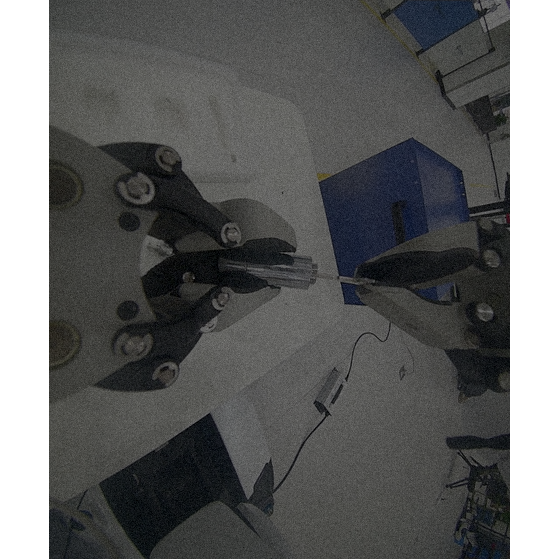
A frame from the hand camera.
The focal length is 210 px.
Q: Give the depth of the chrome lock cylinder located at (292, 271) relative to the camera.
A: 113 mm
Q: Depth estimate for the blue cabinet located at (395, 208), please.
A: 489 mm
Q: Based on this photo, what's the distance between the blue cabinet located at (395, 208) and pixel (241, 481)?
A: 922 mm
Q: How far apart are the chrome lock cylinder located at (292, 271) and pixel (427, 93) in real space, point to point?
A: 5572 mm
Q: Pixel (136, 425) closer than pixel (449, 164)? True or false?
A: true
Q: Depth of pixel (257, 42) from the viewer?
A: 1253 mm
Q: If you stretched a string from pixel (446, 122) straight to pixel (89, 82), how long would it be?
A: 6375 mm
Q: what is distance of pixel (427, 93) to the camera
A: 3623 mm
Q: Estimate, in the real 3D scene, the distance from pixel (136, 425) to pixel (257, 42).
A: 1945 mm
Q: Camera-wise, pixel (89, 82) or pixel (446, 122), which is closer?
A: pixel (89, 82)
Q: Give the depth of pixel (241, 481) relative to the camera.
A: 623 mm
